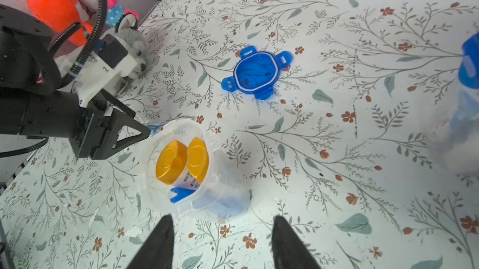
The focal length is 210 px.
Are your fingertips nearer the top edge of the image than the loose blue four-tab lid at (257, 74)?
no
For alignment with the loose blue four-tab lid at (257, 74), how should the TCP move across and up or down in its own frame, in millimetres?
60 to the right, 38 down
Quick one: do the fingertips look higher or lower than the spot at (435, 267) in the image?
higher
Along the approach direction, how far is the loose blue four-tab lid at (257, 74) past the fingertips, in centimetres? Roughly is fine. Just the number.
32
